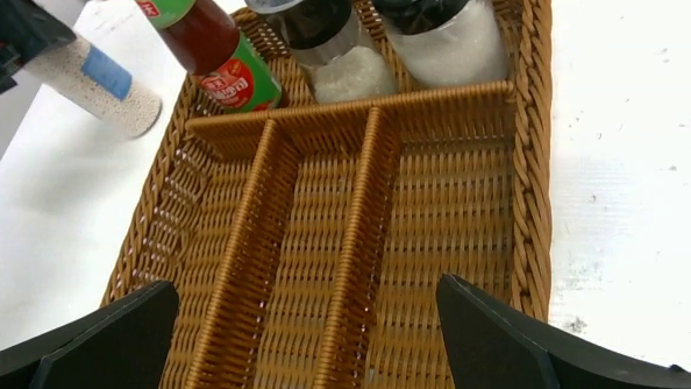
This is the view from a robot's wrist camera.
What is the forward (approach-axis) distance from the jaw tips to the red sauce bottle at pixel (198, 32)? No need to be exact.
23 cm.
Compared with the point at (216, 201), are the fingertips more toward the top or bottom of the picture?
Bottom.
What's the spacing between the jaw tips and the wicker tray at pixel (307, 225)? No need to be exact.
20 cm.
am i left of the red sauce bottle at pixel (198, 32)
No.
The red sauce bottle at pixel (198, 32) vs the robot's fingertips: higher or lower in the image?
Higher.
